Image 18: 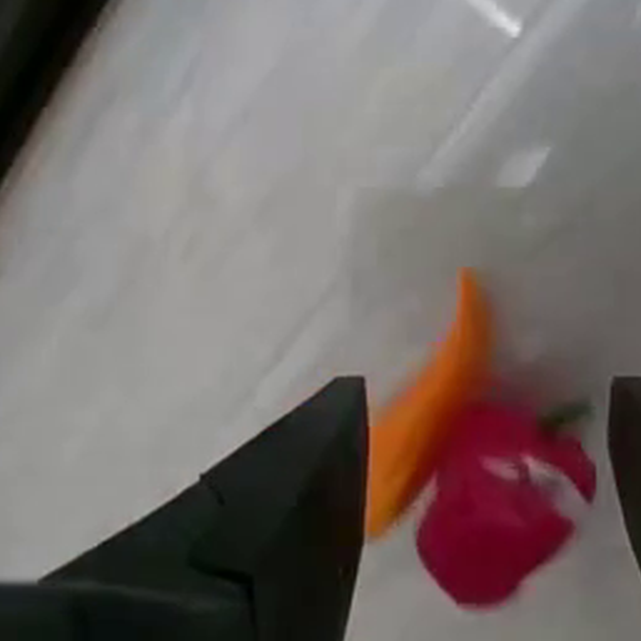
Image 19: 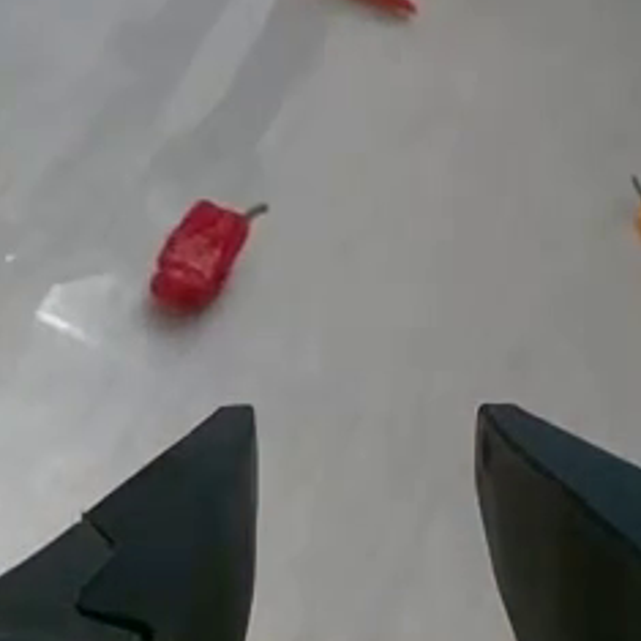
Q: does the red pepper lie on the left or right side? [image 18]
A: Right.
